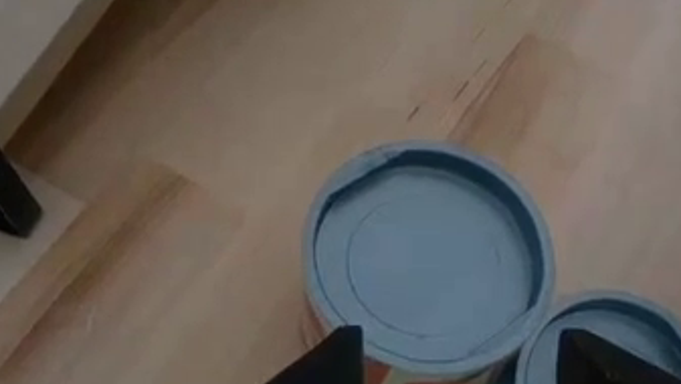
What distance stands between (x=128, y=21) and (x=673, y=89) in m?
0.23

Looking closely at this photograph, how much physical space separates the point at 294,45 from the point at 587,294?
149mm

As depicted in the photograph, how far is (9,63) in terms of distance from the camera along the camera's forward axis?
0.20 metres

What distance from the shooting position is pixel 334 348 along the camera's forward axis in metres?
0.09

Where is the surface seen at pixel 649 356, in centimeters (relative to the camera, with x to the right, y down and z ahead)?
(9.4, 5.0, 18.7)

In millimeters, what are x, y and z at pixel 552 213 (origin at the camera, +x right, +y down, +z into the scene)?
(80, 8, 240)

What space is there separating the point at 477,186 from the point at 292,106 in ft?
0.32

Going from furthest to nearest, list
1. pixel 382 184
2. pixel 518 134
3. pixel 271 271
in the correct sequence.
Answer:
pixel 518 134
pixel 271 271
pixel 382 184

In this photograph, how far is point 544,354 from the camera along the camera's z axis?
0.607 feet

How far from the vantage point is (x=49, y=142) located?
238 millimetres

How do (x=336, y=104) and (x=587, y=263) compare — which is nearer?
(x=587, y=263)

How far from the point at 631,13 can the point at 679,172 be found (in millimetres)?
84

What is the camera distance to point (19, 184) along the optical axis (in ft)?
0.67

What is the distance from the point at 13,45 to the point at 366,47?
12.6 centimetres

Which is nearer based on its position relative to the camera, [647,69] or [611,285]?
[611,285]

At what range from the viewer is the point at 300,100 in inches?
10.06

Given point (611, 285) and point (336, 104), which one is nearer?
point (611, 285)

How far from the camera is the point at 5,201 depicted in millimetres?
203

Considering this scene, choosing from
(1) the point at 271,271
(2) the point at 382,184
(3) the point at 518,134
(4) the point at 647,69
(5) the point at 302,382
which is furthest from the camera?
(4) the point at 647,69

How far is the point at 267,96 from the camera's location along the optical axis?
255mm

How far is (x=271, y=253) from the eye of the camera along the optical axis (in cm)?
22.4

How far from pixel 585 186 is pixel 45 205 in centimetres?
19.2

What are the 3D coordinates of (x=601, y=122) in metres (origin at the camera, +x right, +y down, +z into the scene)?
(0.107, -0.029, 0.262)
